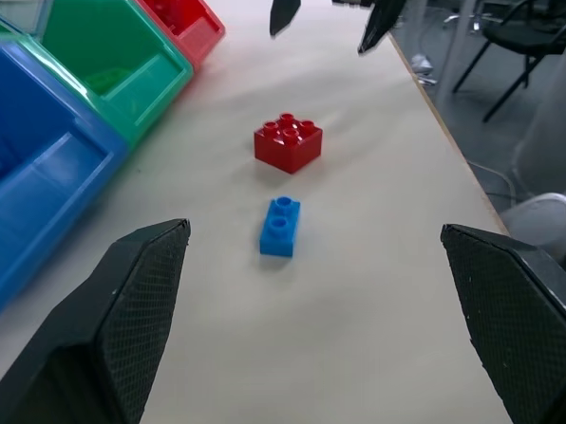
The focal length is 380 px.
(1) Check: the spot at pixel column 388, row 15 nearer than 200 mm to camera? (Y/N)
Solution: N
(2) Check: the spot at pixel column 338, row 147 nearer than 600 mm to camera? (Y/N)
Solution: Y
(3) Check: the spot at pixel column 138, row 261 nearer than 170 mm to camera? (Y/N)
Solution: Y
(4) Check: the spot at pixel column 253, row 243 nearer than 300 mm to camera? (Y/N)
Solution: Y
(5) Check: the spot at pixel column 23, row 31 nearer than 200 mm to camera? (Y/N)
Solution: N
(6) Check: the spot at pixel column 554, row 299 nearer than 46 mm to camera? (Y/N)
Solution: N
(7) How far from the camera would you say the spot at pixel column 207, row 211 is in millimetres? A rough figure will do.
Solution: 204
